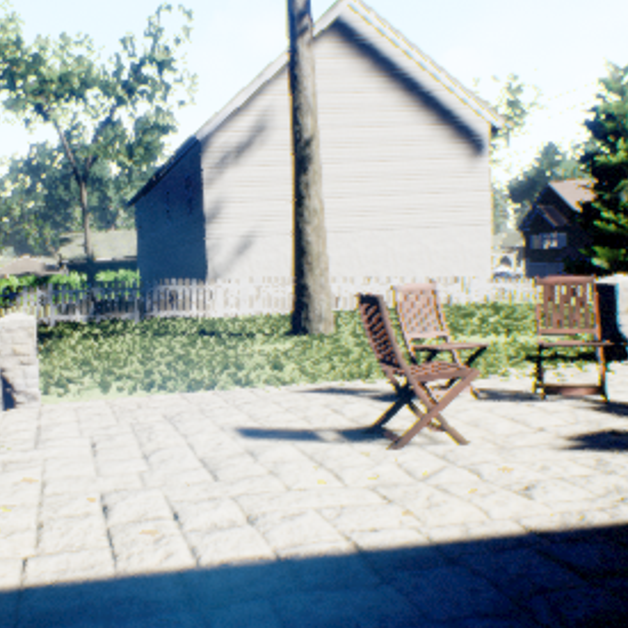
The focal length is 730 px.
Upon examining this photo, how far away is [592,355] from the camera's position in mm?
10457

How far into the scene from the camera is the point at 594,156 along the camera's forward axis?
36138mm

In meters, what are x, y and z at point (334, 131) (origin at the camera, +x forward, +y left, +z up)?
(25.68, -0.53, 6.17)

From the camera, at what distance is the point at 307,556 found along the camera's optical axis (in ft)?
11.5

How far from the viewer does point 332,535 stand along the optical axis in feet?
12.4

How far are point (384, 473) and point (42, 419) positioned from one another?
3.67m

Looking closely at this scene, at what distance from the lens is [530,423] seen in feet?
21.0

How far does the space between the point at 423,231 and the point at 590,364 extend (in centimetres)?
1752

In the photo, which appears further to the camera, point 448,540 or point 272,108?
point 272,108

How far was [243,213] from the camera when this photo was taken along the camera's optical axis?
24.7m

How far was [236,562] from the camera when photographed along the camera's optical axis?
3.39 meters

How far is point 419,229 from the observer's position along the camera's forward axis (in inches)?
1058

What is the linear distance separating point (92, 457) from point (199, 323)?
582 inches

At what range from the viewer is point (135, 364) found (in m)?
11.1

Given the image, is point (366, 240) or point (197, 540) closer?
point (197, 540)

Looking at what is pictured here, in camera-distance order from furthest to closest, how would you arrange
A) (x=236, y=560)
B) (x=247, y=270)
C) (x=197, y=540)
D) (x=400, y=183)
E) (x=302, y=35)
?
(x=400, y=183)
(x=247, y=270)
(x=302, y=35)
(x=197, y=540)
(x=236, y=560)

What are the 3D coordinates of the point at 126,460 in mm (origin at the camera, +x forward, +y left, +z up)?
(5257, 1390, -1092)

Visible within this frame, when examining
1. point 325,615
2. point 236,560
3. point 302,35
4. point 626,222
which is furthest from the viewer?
point 626,222

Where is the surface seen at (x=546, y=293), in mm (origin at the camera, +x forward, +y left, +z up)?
(7824, -2171, 191)

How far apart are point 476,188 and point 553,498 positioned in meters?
24.1

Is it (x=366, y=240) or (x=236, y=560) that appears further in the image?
(x=366, y=240)

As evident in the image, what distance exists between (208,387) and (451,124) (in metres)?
20.7

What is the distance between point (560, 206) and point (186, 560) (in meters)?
84.5
